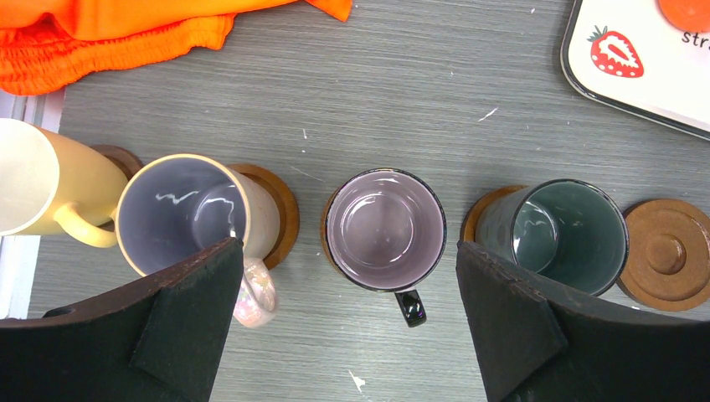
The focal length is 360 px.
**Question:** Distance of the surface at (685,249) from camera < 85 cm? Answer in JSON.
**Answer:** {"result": true}

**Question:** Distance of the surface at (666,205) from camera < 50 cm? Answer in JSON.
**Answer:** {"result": true}

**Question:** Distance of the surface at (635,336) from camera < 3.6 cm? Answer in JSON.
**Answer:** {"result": false}

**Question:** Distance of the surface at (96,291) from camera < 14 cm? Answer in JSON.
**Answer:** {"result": false}

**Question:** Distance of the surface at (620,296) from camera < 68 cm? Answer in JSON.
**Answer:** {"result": true}

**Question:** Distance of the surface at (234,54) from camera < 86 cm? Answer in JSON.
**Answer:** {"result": true}

